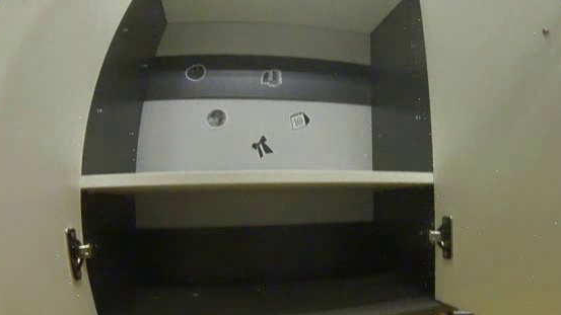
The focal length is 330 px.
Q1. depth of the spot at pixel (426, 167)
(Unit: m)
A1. 0.429m

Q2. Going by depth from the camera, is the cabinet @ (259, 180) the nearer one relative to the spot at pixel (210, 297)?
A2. yes

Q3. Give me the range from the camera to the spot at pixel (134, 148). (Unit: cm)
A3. 58.6cm

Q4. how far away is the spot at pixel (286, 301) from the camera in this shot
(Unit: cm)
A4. 42.8cm

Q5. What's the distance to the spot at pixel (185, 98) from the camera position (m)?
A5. 0.640m

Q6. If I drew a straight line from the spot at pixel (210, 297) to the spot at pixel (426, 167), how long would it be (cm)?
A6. 39.7cm

